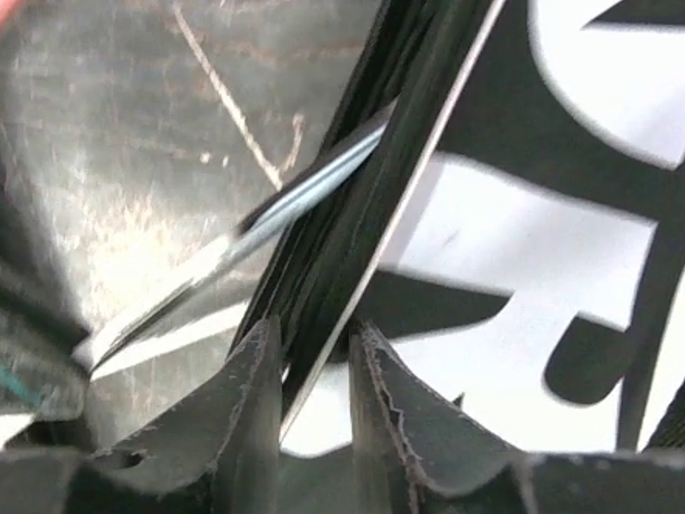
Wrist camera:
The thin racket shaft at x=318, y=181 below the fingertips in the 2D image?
No.
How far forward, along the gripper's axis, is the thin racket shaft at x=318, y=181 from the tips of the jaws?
Approximately 15 millimetres.
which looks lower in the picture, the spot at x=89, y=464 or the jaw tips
The spot at x=89, y=464.
